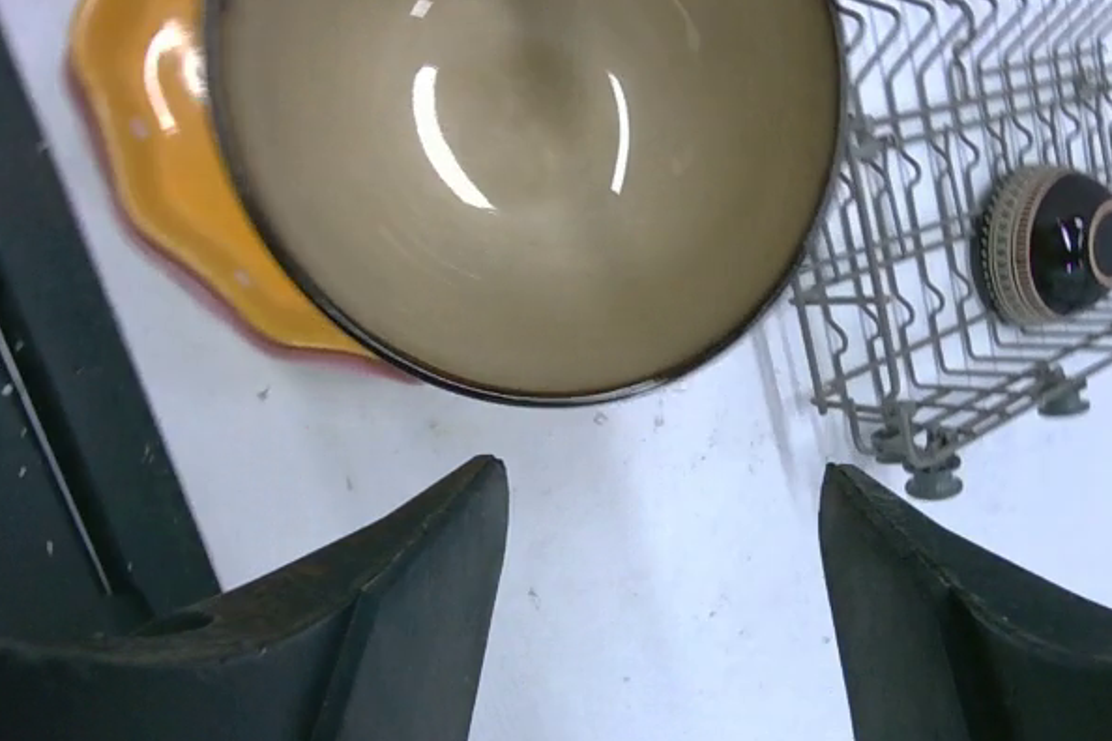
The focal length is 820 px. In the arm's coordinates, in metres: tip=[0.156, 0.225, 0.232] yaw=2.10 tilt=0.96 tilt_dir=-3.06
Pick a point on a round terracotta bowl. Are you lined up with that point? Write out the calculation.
Round terracotta bowl: pixel (532, 143)
Going straight down, the gripper lands at: (382, 387)
Offset right in the picture ≈ 0.005 m
Offset up in the picture ≈ 0.074 m
Picture right, in the arm's axes = (cos(yaw), sin(yaw)) = (cos(2.10), sin(2.10)) = (-0.505, 0.863)
Picture up, in the arm's axes = (-sin(yaw), cos(yaw)) = (-0.863, -0.505)
Move = offset right × picture right + offset up × picture up = 0.005 × (-0.505, 0.863) + 0.074 × (-0.863, -0.505) = (-0.066, -0.033) m
Goal = tip + move = (0.156, 0.225) + (-0.066, -0.033) = (0.090, 0.192) m
Length of the move = √((-0.066)² + (-0.033)²) = 0.074 m
Lined up (within 0.02 m)? 0.074 ≥ 0.02, so no
